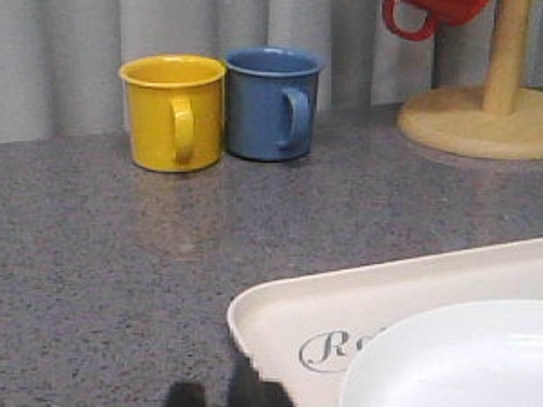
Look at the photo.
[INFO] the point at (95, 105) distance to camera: 714 mm
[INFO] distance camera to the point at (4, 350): 422 mm
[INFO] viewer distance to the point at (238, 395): 121 mm
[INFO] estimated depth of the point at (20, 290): 476 mm
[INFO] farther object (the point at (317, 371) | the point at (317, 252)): the point at (317, 252)
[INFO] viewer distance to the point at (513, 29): 689 mm
